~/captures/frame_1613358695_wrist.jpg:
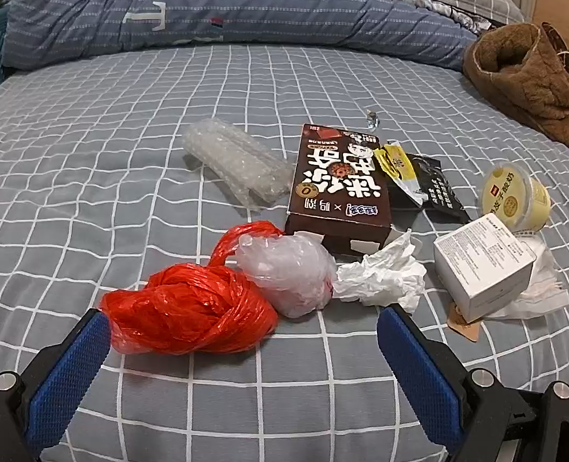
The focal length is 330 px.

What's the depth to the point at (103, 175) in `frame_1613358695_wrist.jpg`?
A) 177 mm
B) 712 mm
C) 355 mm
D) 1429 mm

C

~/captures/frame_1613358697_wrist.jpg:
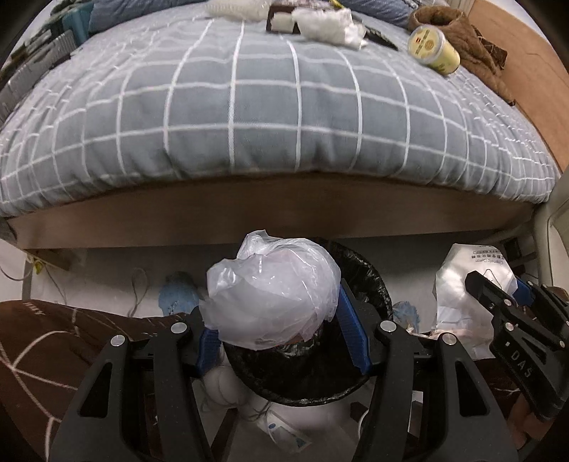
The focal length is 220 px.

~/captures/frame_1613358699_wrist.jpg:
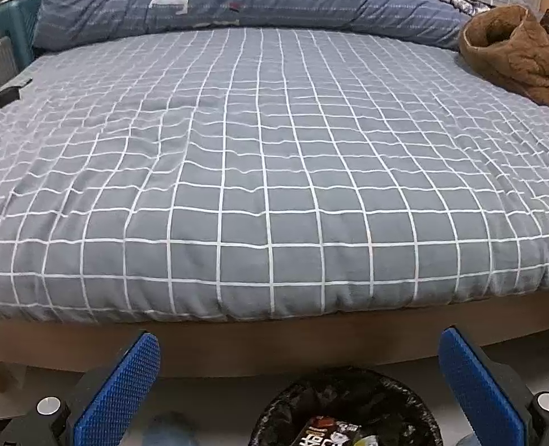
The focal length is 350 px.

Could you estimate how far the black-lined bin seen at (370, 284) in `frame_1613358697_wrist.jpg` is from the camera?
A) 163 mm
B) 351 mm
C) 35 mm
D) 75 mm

B

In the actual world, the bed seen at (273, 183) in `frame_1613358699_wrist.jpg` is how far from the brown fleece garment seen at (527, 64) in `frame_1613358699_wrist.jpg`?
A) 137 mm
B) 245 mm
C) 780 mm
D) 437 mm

C

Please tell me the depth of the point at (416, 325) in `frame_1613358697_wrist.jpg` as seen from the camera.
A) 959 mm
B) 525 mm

B

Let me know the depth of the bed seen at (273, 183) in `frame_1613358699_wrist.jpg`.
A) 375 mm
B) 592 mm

A

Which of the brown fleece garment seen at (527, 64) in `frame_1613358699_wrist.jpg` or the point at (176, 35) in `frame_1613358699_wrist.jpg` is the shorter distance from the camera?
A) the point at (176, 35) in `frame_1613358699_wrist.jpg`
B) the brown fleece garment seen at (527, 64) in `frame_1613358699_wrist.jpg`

B

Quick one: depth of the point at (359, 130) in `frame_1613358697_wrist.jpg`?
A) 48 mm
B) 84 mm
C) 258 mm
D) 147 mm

D

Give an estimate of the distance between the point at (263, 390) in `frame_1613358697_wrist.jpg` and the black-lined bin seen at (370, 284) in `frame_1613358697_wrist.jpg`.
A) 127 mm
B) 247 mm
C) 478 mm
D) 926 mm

B

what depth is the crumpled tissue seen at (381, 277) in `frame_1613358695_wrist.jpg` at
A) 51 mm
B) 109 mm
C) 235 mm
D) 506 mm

C

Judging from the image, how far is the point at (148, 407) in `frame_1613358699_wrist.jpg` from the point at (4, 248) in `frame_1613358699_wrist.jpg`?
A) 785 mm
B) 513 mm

B

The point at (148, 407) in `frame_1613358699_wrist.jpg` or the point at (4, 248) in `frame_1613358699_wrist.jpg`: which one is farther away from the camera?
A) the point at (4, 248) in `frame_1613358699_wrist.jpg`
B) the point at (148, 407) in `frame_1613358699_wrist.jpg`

B

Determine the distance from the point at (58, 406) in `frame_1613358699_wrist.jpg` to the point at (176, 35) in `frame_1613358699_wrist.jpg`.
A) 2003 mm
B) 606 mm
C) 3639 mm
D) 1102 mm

D

